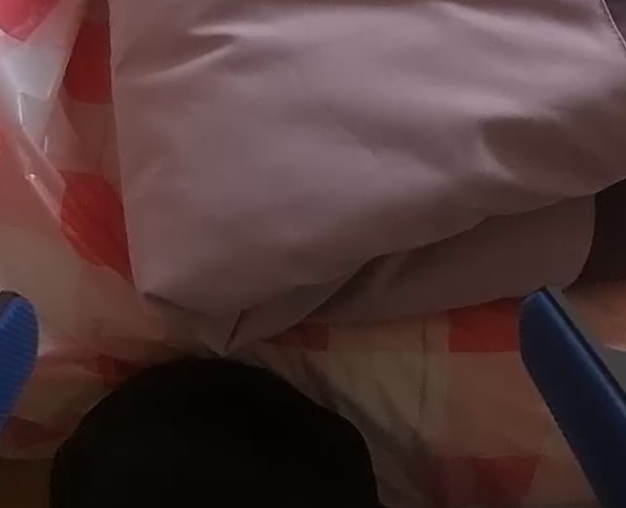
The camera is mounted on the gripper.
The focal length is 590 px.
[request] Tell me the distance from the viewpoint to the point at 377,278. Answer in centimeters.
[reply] 28.3 cm
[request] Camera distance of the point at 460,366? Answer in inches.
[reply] 11.7 in
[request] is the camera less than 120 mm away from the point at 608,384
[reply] yes
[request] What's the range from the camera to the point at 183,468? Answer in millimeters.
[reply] 276 mm
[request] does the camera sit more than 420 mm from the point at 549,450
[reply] no
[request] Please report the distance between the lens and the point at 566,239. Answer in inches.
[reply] 12.2 in
